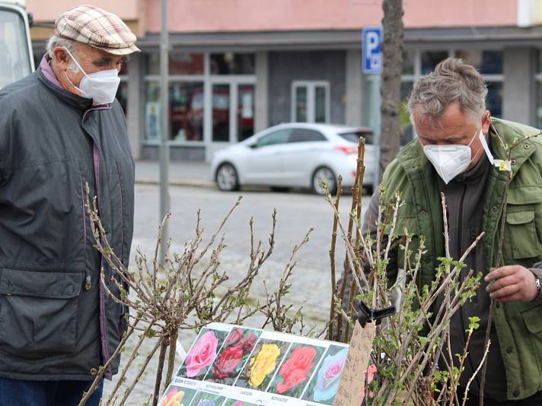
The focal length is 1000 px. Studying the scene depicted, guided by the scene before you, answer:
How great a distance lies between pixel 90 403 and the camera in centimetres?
357

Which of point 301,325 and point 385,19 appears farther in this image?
point 385,19

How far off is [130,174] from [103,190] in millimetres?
196

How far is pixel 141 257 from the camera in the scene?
3.07m

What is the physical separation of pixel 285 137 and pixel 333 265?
17.3 metres

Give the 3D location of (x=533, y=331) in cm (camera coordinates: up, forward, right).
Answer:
(-40, 313, 82)

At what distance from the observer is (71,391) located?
3513mm

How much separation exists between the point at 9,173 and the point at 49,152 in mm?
142

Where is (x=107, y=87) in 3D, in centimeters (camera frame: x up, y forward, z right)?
(38, 329, -54)

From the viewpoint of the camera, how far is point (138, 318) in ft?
9.27

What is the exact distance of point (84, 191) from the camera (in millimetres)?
3213

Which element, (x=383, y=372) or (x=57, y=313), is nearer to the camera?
(x=383, y=372)

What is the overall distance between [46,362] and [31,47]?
584 centimetres

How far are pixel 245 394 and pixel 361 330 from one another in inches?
15.6

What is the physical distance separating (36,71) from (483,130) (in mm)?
1489

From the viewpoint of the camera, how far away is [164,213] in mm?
11427

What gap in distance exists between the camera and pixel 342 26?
24798 millimetres

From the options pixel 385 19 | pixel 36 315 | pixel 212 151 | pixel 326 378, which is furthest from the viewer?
pixel 212 151

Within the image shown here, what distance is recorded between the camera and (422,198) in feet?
10.8

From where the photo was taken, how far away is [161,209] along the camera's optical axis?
37.3 feet

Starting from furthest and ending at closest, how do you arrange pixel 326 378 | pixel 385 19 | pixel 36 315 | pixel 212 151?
pixel 212 151 → pixel 385 19 → pixel 36 315 → pixel 326 378

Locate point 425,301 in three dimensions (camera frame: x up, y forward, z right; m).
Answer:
(-0.26, 2.60, 0.40)

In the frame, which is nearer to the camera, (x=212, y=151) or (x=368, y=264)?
(x=368, y=264)
